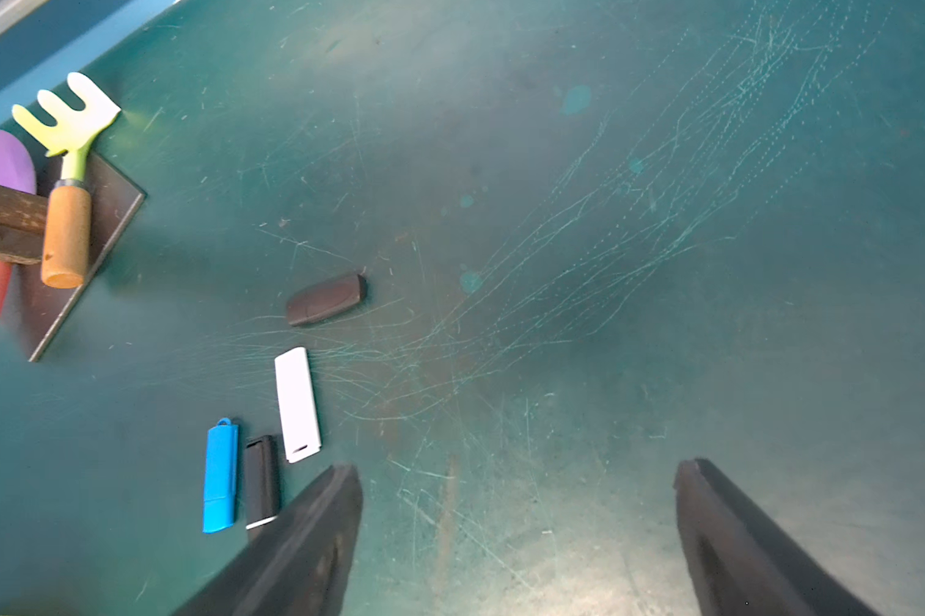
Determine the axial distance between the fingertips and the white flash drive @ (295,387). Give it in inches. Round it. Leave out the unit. 5
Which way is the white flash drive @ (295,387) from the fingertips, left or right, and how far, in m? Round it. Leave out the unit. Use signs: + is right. -0.13
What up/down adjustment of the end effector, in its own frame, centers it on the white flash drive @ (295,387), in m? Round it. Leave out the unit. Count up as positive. -0.08
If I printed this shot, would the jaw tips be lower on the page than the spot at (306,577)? no
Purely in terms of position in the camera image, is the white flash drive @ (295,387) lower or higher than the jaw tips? higher
